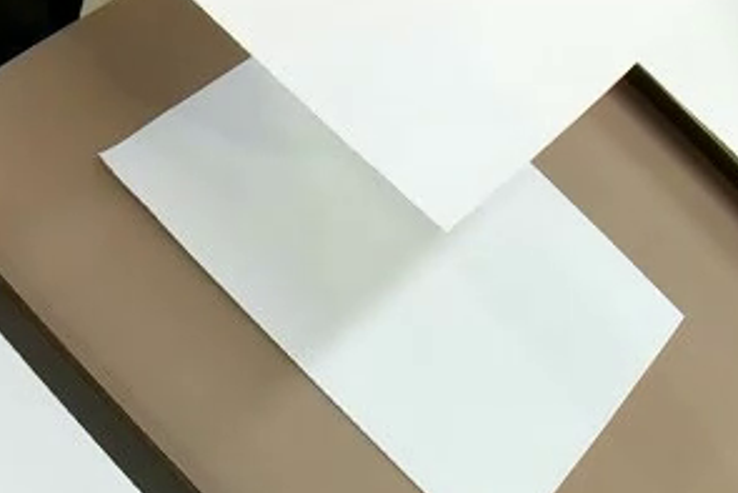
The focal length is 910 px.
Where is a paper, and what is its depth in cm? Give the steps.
Pixel: (484, 344)
Edge pixels: (226, 76), (592, 442)
Size in pixels = √((592 - 226)² + (442 - 76)²) = 518 px
True size ≈ 29.4 cm
Distance = focal length · true size / size in pixels = 910 · 29.4 / 518 = 51.6 cm
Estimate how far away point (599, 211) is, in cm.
54.4
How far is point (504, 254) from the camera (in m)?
0.51
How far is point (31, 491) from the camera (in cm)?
39.2
